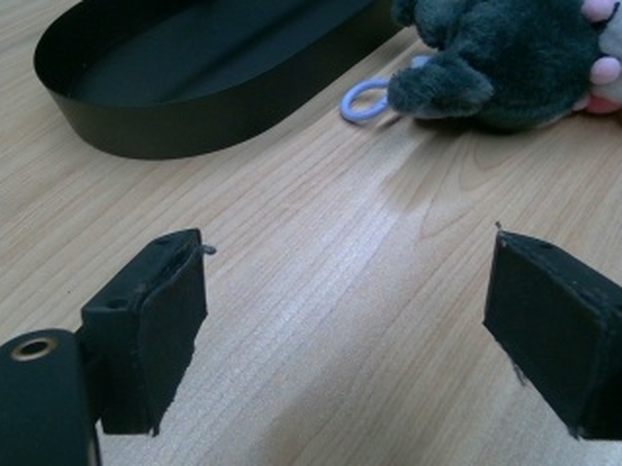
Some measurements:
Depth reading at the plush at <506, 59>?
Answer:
16.6 cm or so.
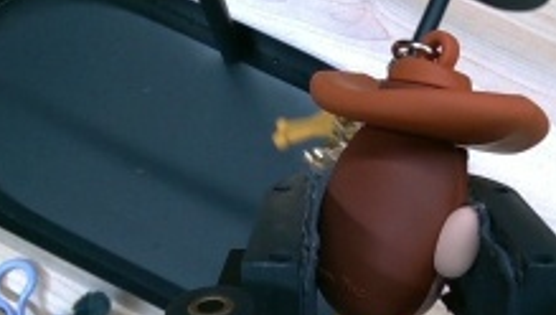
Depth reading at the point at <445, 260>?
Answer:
8.8 cm or so.
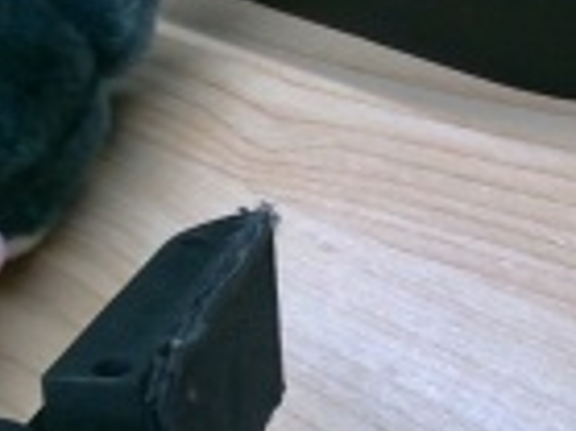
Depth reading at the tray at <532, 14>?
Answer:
16.7 cm or so.
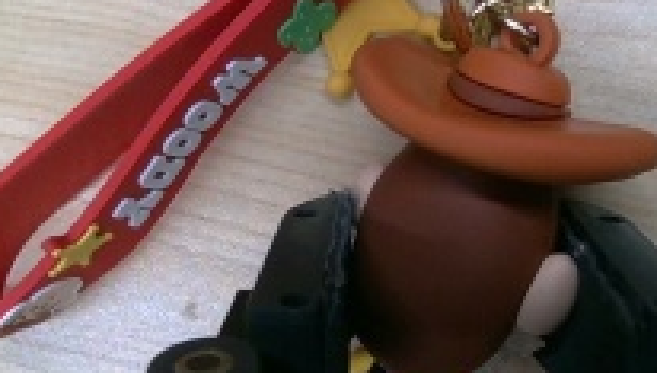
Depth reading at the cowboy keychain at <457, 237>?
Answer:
7.8 cm or so.
